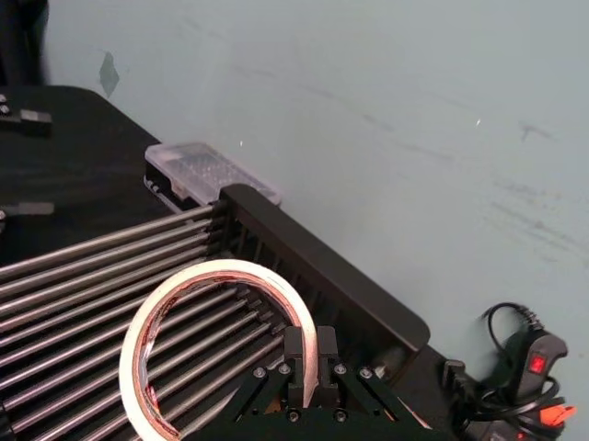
> The surface at (329,32) further away than the surface at (537,345)? Reply YES or NO.
YES.
> The surface at (237,247) further away than the surface at (103,255)? Reply YES or NO.
YES.
> The surface at (506,100) further away than the surface at (211,197)? Reply YES or NO.
NO.
> How far from the camera would you say the surface at (190,38) is? A rough figure will do. Use a full sentence.
The surface at (190,38) appears at a camera distance of 474 millimetres.
